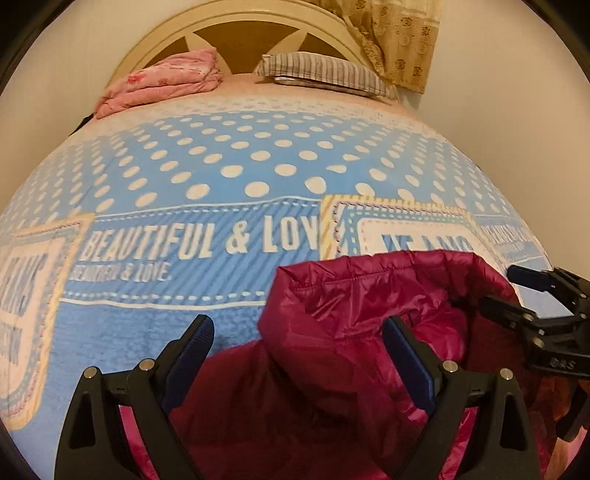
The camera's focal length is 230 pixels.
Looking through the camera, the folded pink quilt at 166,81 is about 22.3 in away.
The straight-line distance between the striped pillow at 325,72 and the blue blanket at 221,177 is 34.3 in.
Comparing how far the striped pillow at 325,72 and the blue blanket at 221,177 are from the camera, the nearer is the blue blanket.
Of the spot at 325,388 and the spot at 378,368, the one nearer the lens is the spot at 325,388.
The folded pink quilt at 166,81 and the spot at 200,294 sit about 35.8 in from each other.
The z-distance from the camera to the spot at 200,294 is 6.7 in.
